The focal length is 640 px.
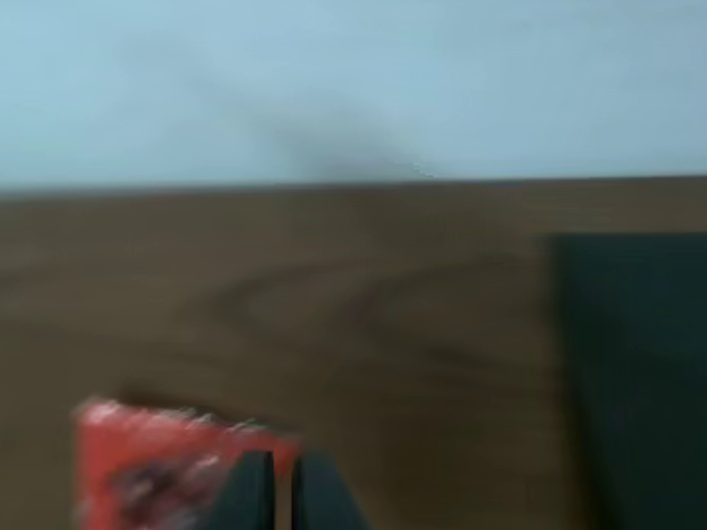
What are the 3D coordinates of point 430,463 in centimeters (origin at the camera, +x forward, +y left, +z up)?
(33.6, -3.8, -10.2)

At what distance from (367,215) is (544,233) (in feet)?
0.369

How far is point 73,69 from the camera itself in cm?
41.4

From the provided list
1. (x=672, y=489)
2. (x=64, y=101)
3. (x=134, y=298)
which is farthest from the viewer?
(x=64, y=101)

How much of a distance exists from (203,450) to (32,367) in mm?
148

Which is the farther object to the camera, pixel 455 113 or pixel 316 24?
pixel 455 113

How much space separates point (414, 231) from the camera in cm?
42.5

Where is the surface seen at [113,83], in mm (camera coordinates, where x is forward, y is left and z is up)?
(420, 164, 124)

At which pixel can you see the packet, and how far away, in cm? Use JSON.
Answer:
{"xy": [140, 503], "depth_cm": 29.2}

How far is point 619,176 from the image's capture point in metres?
0.443

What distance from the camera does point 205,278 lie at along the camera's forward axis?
1.353 feet

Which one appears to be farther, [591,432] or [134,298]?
[134,298]

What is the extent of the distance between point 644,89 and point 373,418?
0.252 m

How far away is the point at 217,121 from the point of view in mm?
435

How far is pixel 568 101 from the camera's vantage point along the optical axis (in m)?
0.409

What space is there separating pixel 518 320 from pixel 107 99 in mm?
308

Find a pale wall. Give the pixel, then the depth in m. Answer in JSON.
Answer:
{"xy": [274, 20], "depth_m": 0.380}

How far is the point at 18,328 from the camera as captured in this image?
0.398 meters

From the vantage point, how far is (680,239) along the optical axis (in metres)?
0.406
